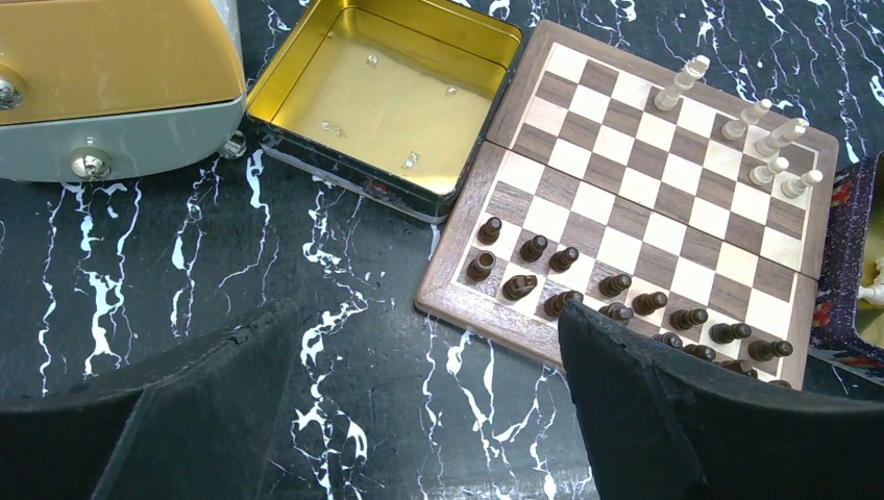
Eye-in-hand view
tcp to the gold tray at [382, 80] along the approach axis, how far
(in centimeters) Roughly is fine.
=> 29 centimeters
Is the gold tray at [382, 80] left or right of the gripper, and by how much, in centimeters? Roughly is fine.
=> 4 centimeters to the left
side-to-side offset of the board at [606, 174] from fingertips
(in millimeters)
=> 142 millimeters to the right
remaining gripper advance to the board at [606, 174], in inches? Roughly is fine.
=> 8 inches
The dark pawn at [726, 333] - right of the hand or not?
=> yes
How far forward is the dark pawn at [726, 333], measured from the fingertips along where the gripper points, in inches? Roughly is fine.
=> 3 inches
